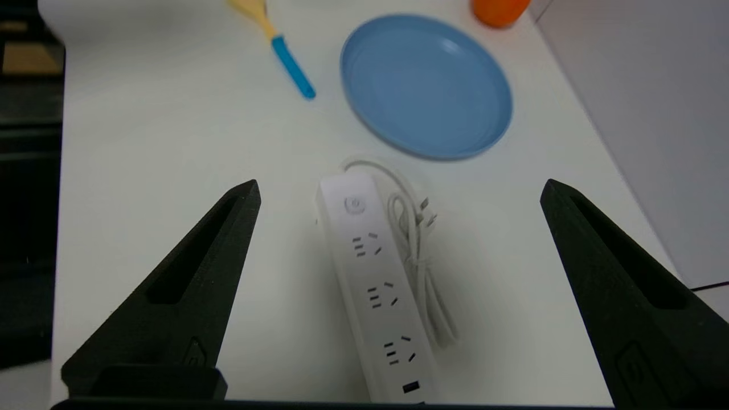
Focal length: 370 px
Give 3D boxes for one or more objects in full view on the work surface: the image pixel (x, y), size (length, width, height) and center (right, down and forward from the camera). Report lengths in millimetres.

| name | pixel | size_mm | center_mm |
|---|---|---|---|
| blue plate | [425, 87] | [197, 186, 22] | [72, -137, 424] |

